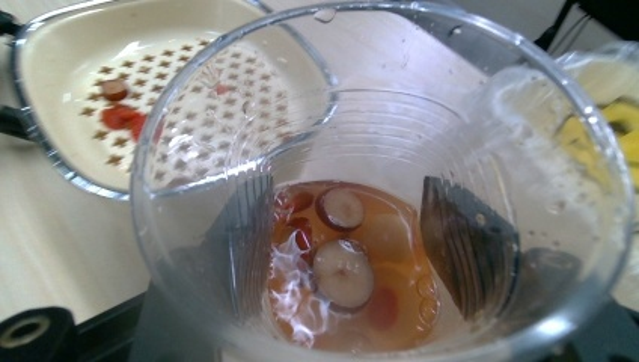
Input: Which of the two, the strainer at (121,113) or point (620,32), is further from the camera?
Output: point (620,32)
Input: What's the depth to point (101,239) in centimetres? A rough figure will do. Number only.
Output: 24
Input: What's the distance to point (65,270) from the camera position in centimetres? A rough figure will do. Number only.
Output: 22
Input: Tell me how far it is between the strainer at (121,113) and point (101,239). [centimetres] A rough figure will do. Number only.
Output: 11
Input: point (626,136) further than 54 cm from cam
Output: no
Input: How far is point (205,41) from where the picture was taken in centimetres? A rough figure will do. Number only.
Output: 22
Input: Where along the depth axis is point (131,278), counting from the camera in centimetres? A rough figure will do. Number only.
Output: 23
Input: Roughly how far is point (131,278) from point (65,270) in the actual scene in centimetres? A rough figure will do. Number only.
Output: 4
